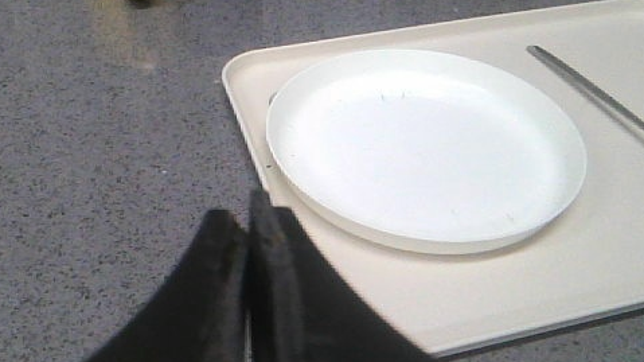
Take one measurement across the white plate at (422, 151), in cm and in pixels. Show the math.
Real size: about 18.1 cm
Opposite edges: (267, 129), (583, 174)
Size in the image = sqrt((583 - 267)^2 + (174 - 129)^2) = 319 px
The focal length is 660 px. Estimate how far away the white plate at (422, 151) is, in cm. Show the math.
Distance from the camera = focal length * real size / size in the image = 660 * 18.1 / 319 = 37.4 cm
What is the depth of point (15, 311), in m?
0.32
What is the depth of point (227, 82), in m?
0.47
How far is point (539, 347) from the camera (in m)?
0.30
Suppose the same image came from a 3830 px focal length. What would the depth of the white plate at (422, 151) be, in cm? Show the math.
Distance from the camera = focal length * real size / size in the image = 3830 * 18.1 / 319 = 217.3 cm
